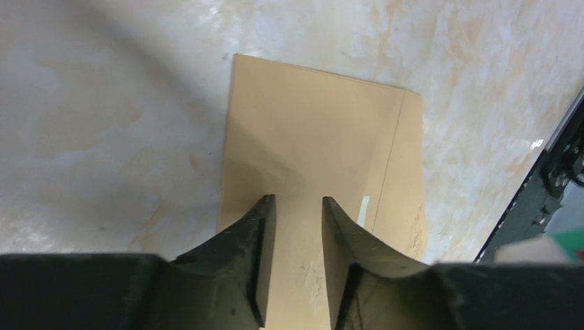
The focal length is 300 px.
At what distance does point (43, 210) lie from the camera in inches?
4.11

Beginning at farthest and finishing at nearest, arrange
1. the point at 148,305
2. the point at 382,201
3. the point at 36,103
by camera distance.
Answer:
the point at 382,201, the point at 36,103, the point at 148,305

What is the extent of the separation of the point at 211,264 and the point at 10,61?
0.287 feet

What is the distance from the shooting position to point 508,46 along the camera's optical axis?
0.234 m

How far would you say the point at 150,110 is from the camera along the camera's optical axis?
0.114 meters

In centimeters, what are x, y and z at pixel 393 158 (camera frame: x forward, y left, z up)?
(19.5, -6.6, 0.5)

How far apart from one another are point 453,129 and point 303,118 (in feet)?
0.448

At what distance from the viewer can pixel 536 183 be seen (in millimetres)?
340

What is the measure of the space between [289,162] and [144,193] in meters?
0.067

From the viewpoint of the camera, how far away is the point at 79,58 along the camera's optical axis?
0.098 m

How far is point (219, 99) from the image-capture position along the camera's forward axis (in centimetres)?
12.6

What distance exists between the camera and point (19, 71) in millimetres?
92

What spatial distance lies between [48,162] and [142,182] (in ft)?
0.098

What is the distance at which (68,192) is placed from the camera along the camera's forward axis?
0.350ft

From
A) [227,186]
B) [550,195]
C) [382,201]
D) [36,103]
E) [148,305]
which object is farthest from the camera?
[550,195]

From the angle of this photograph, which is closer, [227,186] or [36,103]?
[36,103]

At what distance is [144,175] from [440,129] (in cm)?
19.3

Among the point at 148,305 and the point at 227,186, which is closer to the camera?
the point at 148,305

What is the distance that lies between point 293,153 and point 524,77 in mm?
243

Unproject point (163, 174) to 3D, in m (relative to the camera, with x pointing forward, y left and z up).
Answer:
(0.122, 0.052, -0.004)

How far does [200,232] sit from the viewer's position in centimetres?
13.8

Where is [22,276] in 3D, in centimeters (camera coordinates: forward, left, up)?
(3.3, 2.9, -1.2)

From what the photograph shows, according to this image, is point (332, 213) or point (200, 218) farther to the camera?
point (200, 218)
